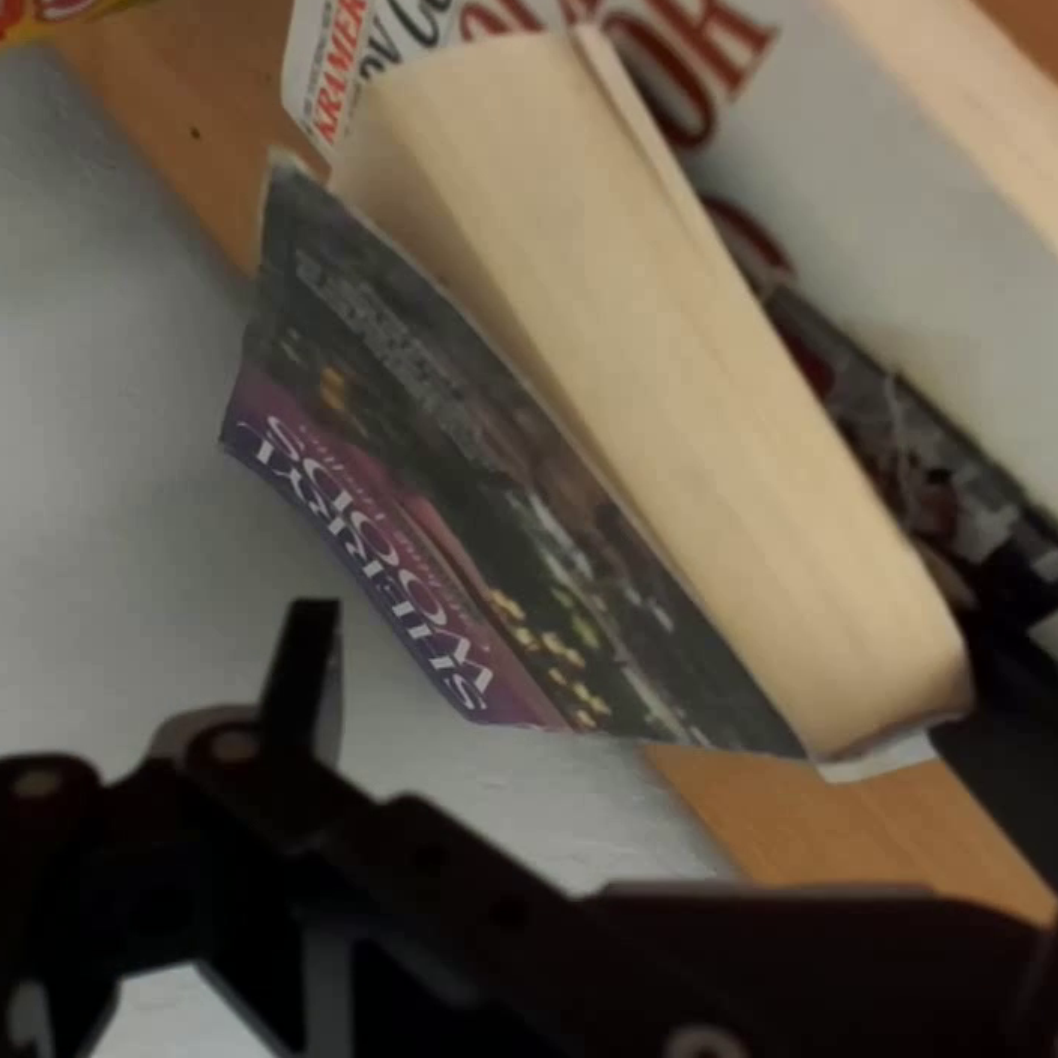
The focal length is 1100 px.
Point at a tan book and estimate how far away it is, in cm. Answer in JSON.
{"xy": [507, 166], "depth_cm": 14.0}
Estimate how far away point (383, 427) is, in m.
0.189
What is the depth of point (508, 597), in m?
0.200
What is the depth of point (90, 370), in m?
0.353
